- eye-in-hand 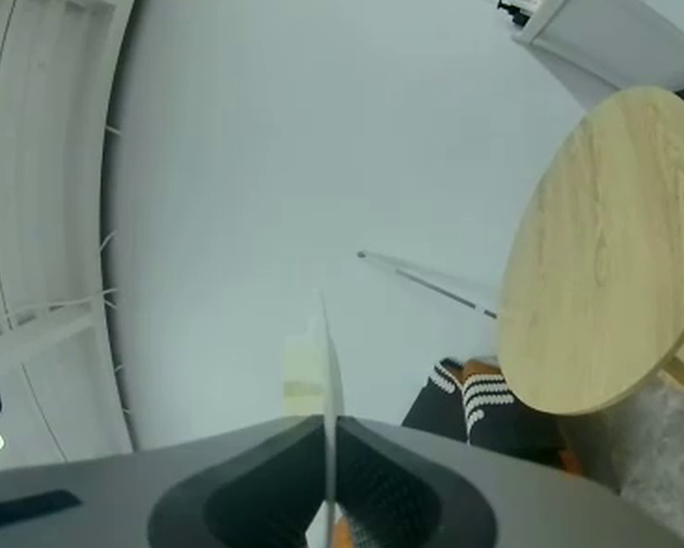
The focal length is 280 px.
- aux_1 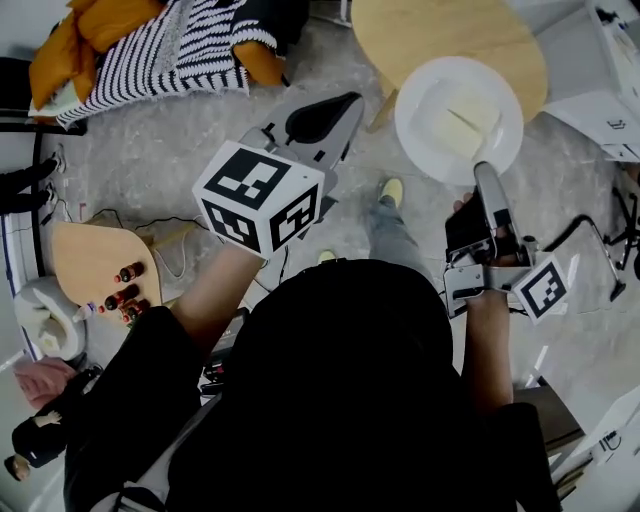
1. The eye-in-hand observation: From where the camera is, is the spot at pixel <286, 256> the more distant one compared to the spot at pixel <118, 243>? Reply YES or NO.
NO.
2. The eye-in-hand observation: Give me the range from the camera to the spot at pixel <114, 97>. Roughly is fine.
I'd say 124 centimeters.
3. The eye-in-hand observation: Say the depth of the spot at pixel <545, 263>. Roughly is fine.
I'd estimate 51 centimeters.
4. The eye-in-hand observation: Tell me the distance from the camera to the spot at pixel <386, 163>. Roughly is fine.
Around 105 centimeters.
